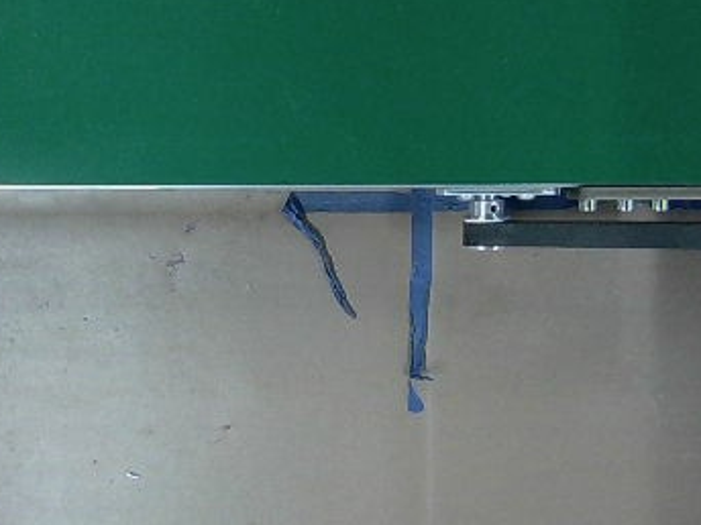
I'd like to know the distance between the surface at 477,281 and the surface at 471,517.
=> Approximately 11.6 centimetres.
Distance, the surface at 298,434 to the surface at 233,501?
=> Approximately 4.7 centimetres.
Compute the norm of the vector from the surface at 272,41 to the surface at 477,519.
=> Approximately 24.9 centimetres.
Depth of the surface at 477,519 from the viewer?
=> Approximately 46.3 centimetres.
